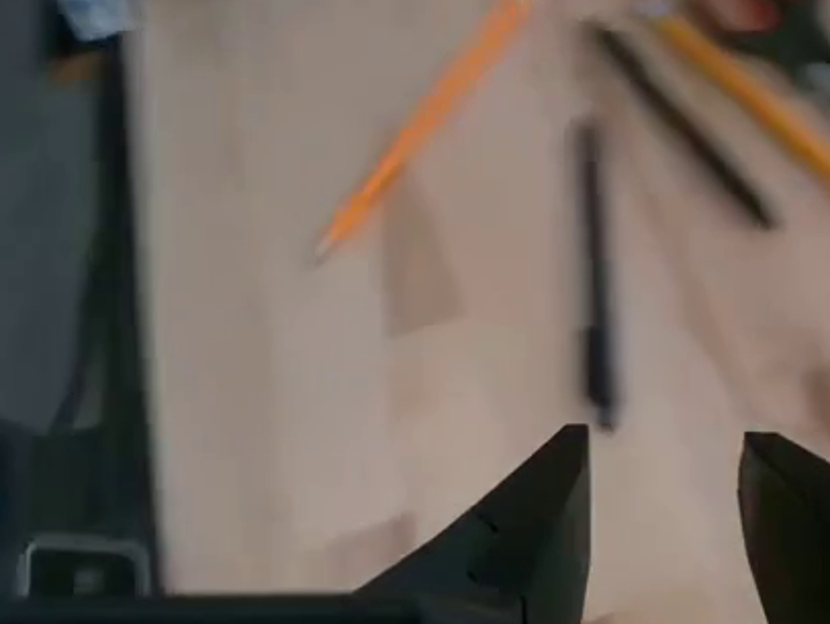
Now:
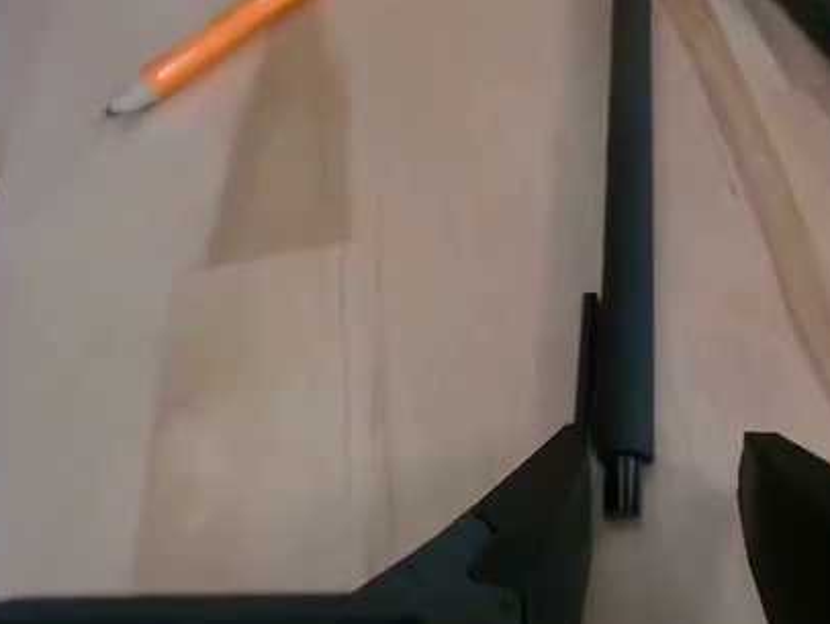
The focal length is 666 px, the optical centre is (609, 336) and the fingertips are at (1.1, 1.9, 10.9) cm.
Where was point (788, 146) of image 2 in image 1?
[684, 228]
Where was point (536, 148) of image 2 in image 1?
[549, 247]
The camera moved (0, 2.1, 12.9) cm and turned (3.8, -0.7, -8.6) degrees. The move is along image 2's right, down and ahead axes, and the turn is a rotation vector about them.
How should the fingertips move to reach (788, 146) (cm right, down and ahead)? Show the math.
Match in image 1: (684, 228)
Lens distortion: small
Without the rotation = (684, 228) rotated by (-3.8, 0.7, 8.6) degrees = (704, 286)
Shift in y = 286 - 146 = 140 px
Pixels from centre = 286 - 336 = -50 px
Depth = (focal length * move down - pixels from centre * move ahead) / shift = (666 * 2.1 - (-50) * 12.9) / 140 = (1398.6 - (-645)) / 140 = 2043.6 / 140 = 14.6 cm
Right of the camera = (x - centre x) * depth / focal length = (788 - 609) * 14.6 / 666 = 3.9 cm
Down from the camera = (y - centre y) * depth / focal length = (146 - 336) * 14.6 / 666 = -4.2 cm
From the fingertips = (right, down, depth) - fingertips = (3.9, -4.2, 14.6) - (1.1, 1.9, 10.9) = (2.8, -6.1, 3.7) cm
If I closed now, would that point be between the fingertips? no
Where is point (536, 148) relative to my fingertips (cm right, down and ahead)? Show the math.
Match in image 1: (549, 247)
Lens distortion: small
Without the rotation = (549, 247) rotated by (-3.8, 0.7, 8.6) degrees = (568, 284)
Shift in y = 284 - 148 = 136 px
Pixels from centre = 284 - 336 = -52 px
Depth = (focal length * move down - pixels from centre * move ahead) / shift = (666 * 2.1 - (-52) * 12.9) / 136 = (1398.6 - (-670.8)) / 136 = 2069.4 / 136 = 15.2 cm
Right of the camera = (x - centre x) * depth / focal length = (536 - 609) * 15.2 / 666 = -1.7 cm
Down from the camera = (y - centre y) * depth / focal length = (148 - 336) * 15.2 / 666 = -4.3 cm
From the fingertips = (right, down, depth) - fingertips = (-1.7, -4.3, 15.2) - (1.1, 1.9, 10.9) = (-2.8, -6.2, 4.3) cm
If I closed now, would that point be between the fingertips? no
